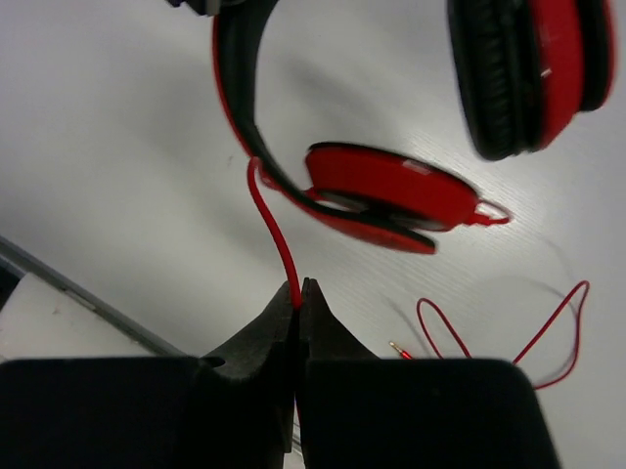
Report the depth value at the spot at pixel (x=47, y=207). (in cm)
38.7 cm from the camera.

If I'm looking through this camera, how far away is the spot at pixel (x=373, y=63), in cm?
37.1 cm, roughly.

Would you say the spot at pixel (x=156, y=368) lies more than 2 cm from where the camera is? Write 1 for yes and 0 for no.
1

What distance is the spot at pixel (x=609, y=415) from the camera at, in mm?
I'd say 360 mm.

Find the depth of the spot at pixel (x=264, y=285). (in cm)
Looks like 37.7 cm.

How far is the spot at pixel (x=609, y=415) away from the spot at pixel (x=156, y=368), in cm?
About 46.5 cm, straight-line.

